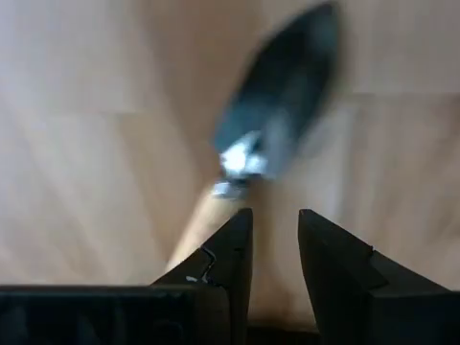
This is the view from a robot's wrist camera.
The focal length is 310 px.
- If the photo were read like a map with north at the top, which of the wooden tool handle or the wooden-handled trowel would be further south?
= the wooden tool handle
- Taking the top-left corner as the origin, which would have the maximum y pixel coordinate, the wooden tool handle or the wooden-handled trowel?
= the wooden tool handle
